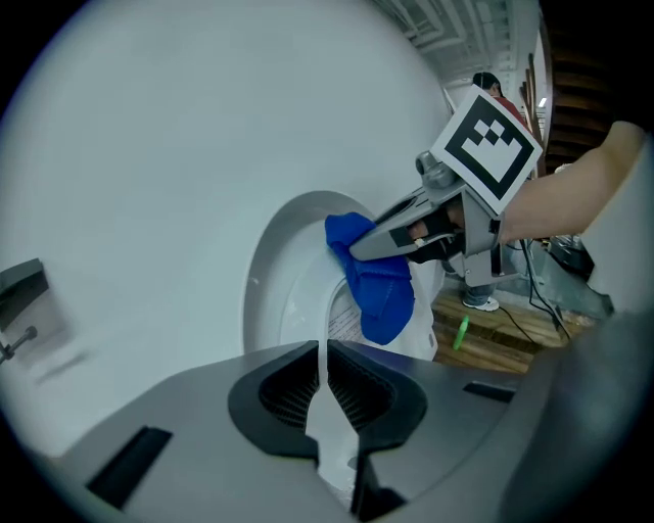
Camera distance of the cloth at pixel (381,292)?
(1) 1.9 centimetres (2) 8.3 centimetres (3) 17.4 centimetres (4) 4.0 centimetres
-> (3) 17.4 centimetres
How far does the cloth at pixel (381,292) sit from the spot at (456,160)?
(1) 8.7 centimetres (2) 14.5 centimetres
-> (2) 14.5 centimetres
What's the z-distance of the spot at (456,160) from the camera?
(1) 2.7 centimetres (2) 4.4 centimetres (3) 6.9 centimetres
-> (3) 6.9 centimetres
